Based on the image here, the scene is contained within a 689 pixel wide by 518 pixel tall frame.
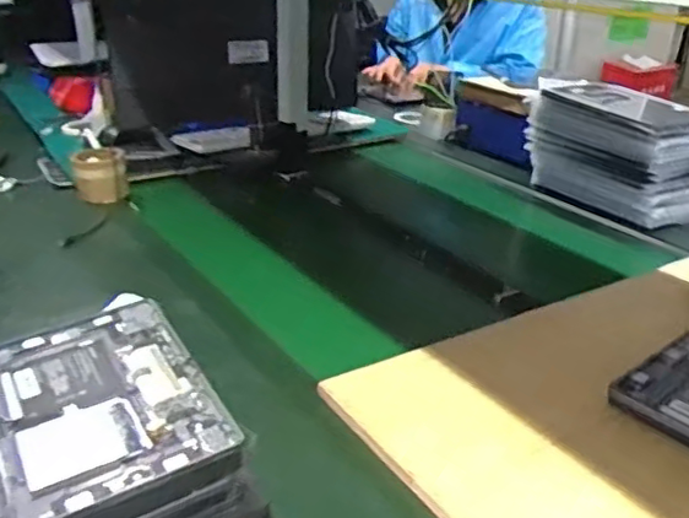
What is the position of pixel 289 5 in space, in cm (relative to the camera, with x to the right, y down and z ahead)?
(-9.1, -42.3, 120.6)

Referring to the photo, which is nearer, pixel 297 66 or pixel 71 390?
pixel 71 390

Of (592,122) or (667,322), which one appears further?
(592,122)

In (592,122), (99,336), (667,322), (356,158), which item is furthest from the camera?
(356,158)

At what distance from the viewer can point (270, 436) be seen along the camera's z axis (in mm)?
736

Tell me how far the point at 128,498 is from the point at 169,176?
1.03 meters

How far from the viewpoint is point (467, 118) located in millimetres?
1557

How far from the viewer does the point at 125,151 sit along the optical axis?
1357 mm

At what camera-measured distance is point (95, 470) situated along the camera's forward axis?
0.56 m

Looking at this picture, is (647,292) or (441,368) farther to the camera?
(647,292)

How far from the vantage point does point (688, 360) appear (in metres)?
0.74

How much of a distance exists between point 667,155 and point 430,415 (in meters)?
0.66

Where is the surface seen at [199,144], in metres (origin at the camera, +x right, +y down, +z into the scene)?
(-0.304, -0.240, 1.510)

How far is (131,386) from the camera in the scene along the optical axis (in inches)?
25.56

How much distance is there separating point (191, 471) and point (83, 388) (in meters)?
0.16

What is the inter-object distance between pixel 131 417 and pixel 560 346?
44.2 centimetres

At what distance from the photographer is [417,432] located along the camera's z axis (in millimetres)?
669

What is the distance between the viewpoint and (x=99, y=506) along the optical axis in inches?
20.69

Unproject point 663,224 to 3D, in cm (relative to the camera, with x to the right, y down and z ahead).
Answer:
(51.8, -5.7, 117.1)

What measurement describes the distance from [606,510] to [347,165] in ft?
3.84

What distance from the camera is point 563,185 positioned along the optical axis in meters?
1.29

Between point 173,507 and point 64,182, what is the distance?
940mm

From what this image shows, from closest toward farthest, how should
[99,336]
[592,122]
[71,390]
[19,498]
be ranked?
[19,498] → [71,390] → [99,336] → [592,122]
